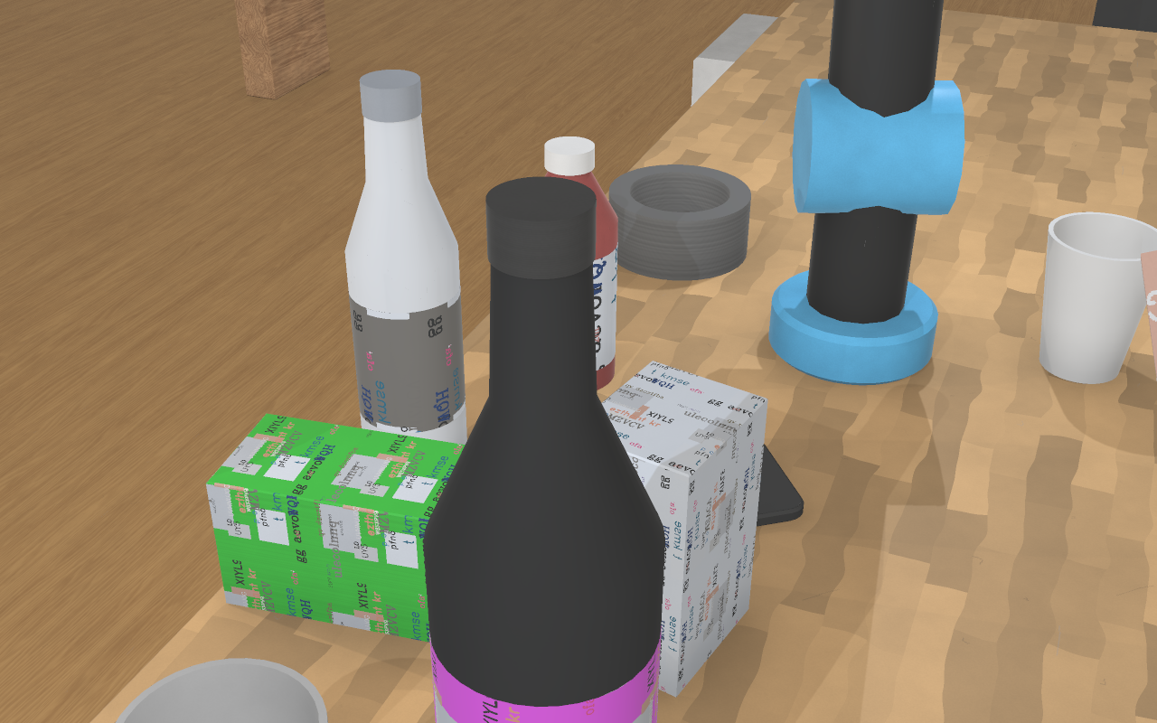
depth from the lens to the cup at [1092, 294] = 0.81 metres.
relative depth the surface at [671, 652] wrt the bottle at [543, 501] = 0.22 metres.
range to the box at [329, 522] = 0.62 metres.
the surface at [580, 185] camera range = 0.36 metres.
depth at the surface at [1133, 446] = 0.79 metres.
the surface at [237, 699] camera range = 0.51 metres.
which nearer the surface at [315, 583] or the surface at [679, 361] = The surface at [315, 583].
